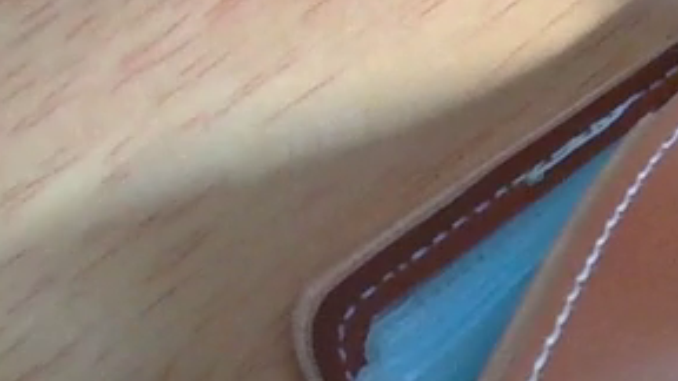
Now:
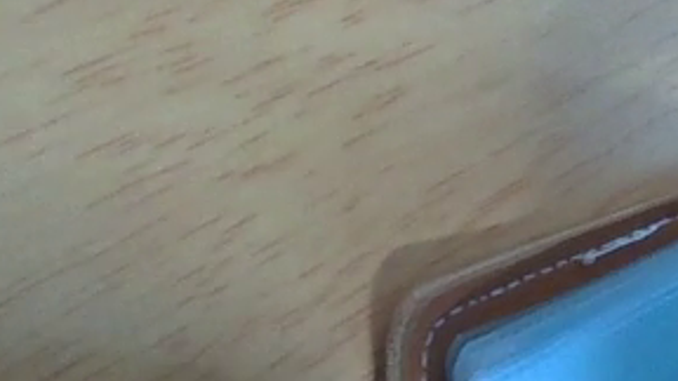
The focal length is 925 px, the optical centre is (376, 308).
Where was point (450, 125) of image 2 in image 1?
[281, 250]
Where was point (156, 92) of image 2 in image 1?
out of view
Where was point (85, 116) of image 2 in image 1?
out of view
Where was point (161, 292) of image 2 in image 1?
out of view
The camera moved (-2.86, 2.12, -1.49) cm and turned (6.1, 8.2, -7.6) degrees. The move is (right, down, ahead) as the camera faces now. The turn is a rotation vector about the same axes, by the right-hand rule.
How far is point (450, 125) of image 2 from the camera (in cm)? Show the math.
In image 1: (281, 250)
Lens distortion: small
Corrected for the turn = (281, 250) rotated by (-6.1, -8.2, 7.6) degrees = (147, 327)
Shift in x = 147 − 450 = -303 px
Pixels from centre = 147 − 376 = -229 px
Depth = (focal length × move right − pixels from centre × move ahead) ÷ shift = (925 × (-2.86) − (-229) × (-1.49)) ÷ (-303) = (-2645.5 − 341.21) ÷ (-303) = -2986.71 ÷ (-303) = 9.9 cm
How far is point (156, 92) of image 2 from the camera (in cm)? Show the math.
In image 1: out of view, so can't triangulate
Depth ≈ 7.7 cm
